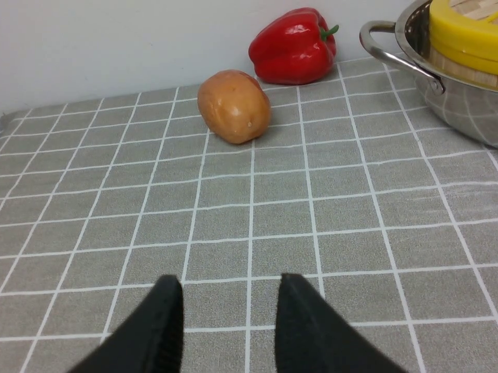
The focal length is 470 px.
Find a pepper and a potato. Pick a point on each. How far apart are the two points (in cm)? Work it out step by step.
Pepper: pixel (292, 51), depth ≈ 47.7 cm
Potato: pixel (232, 99), depth ≈ 40.9 cm
Difference across the image ≈ 8.9 cm
Depth difference = 47.7 − 40.9 = 6.8 cm
Distance = √(difference across the image² + depth difference²) = √(8.9² + 6.8²) = 11.2 cm
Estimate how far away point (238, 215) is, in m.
0.37
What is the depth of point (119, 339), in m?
0.08
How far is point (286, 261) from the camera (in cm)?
32.5
